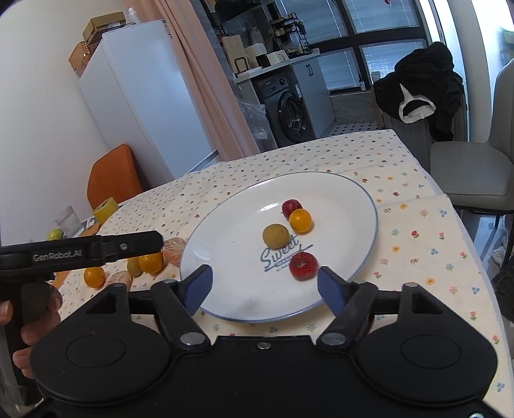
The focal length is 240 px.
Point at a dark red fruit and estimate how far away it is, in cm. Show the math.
Location: (291, 207)
Opposite edges: (282, 213), (298, 201)
Apparent size = √((298 − 282)² + (213 − 201)²) = 20 px
True size ≈ 2.3 cm
Depth = focal length × true size ÷ apparent size = 240 × 2.3 ÷ 20 = 27.6 cm
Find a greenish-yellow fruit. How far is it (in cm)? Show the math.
Location: (275, 236)
Opposite edges: (264, 242), (288, 230)
Apparent size = √((288 − 264)² + (242 − 230)²) = 27 px
True size ≈ 2.8 cm
Depth = focal length × true size ÷ apparent size = 240 × 2.8 ÷ 27 = 24.9 cm
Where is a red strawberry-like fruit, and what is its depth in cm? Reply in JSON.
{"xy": [303, 265], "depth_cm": 20.3}
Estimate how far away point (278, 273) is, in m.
0.229
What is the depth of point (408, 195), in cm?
24.7
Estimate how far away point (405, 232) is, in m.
0.205
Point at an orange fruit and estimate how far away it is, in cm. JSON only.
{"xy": [299, 220], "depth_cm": 25.1}
